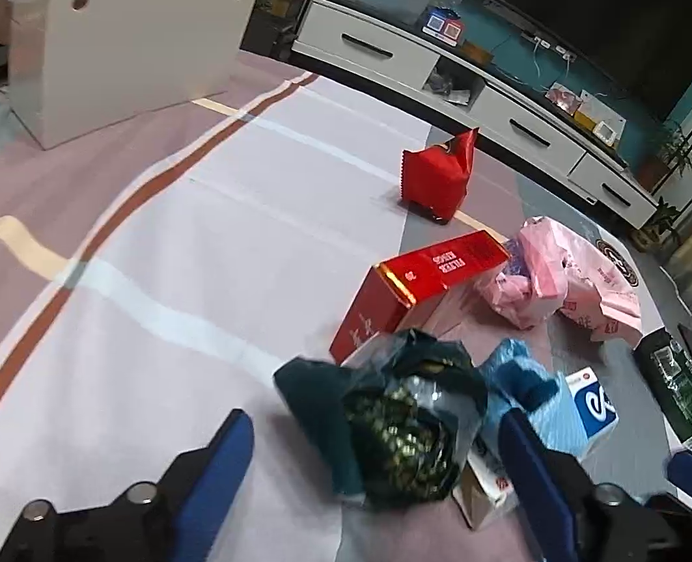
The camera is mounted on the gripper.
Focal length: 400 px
- Please compare the white box at pixel [131, 43] and the spot at pixel [423, 47] and say which is nearer to the camera.
- The closer one is the white box at pixel [131, 43].
- What is the distance between the camera and the spot at pixel [133, 321]?
- Its depth is about 15.4 cm.
- How much distance separates the camera from the spot at pixel [461, 138]?
- That's 28.9 cm.
- Distance from the white box at pixel [131, 43] to the spot at pixel [461, 138]?
- Looks like 25.3 cm.
- Between the spot at pixel [547, 185] and the spot at pixel [135, 34], what's the distance?
- 200.7 cm or so.
- need distance the spot at pixel [562, 142] to the spot at pixel [133, 321]
- Best guess: 196.5 cm.
- Tell me the distance between the camera and the spot at pixel [562, 142].
- 162.3 cm from the camera.
- What's the spatial distance between the spot at pixel [654, 166] and the spot at pixel [423, 47]?
- Roughly 147.7 cm in a straight line.
